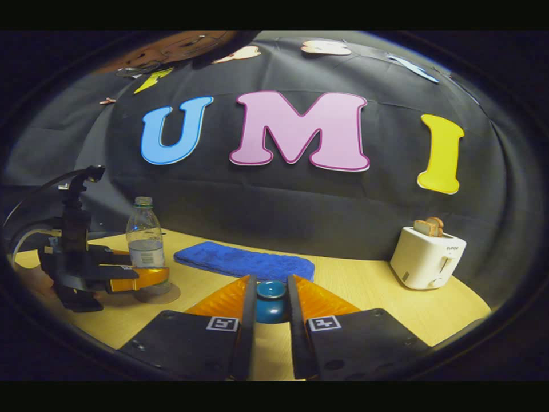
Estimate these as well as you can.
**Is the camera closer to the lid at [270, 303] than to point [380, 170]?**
Yes.

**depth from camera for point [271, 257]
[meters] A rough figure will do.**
0.46 meters.

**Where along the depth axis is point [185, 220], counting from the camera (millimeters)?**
575 millimeters.

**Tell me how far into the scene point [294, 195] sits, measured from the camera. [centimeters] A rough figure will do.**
47 centimeters.

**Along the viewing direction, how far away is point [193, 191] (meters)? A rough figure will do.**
0.53 meters.

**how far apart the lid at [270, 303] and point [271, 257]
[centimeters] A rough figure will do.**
37 centimeters.

